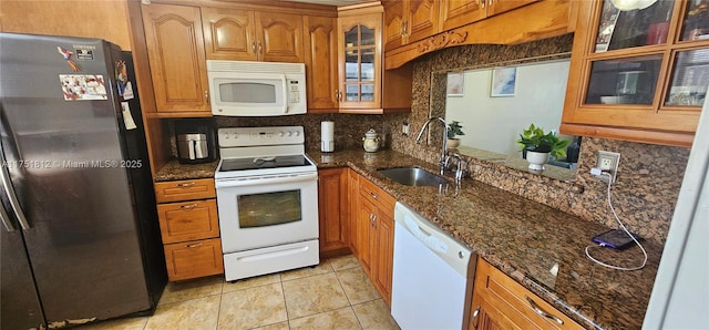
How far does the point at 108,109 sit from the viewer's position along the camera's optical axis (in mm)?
1628

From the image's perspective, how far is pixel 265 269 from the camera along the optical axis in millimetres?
2334

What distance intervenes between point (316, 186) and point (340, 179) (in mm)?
223

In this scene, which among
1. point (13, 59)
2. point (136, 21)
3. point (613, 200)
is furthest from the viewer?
point (136, 21)

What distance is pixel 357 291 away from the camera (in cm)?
220

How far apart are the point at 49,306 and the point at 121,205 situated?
0.77 metres

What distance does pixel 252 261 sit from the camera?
2.28 meters

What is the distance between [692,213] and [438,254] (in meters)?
0.84

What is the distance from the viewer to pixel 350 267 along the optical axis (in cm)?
250

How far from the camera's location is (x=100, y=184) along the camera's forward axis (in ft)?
5.57

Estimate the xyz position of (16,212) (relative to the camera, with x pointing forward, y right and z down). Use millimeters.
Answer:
(1561, -1788, 249)

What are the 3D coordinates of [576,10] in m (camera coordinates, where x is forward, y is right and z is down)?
(0.98, 0.74, -0.51)

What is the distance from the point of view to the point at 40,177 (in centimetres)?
160

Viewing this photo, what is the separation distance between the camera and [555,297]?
2.60 feet

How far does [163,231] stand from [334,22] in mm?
2072

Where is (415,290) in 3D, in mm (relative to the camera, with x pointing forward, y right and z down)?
(1467, 305, 625)

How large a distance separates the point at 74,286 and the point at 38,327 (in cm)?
34

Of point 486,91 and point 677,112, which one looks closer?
point 677,112

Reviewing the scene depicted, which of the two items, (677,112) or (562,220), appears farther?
(562,220)

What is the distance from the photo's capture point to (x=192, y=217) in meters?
2.11

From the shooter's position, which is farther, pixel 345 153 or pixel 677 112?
pixel 345 153

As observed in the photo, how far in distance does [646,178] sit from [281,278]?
7.40 feet

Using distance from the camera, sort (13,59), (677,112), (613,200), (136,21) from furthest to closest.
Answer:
(136,21) > (13,59) > (613,200) > (677,112)
